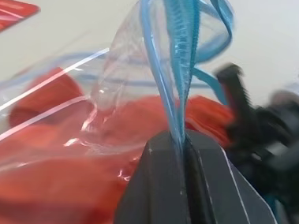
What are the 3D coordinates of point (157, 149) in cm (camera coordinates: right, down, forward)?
(0.2, 0.9, 7.6)

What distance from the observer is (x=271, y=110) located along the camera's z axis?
0.17m

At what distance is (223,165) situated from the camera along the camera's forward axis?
0.236 ft

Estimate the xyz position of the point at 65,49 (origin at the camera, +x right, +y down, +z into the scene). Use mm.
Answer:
(-99, -74, 369)

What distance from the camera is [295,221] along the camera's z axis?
173 mm

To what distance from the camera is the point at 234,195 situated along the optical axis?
0.07 meters

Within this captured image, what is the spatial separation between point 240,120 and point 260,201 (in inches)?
4.18

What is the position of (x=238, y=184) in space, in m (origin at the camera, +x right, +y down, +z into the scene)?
(0.019, 0.016, 0.068)

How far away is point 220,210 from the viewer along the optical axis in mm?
61

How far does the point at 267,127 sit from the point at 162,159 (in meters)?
0.11

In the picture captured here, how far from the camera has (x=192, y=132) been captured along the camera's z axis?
86 millimetres

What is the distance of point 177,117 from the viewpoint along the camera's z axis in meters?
0.09

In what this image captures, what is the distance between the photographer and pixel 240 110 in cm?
16.6

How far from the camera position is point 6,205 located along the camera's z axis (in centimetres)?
15.2
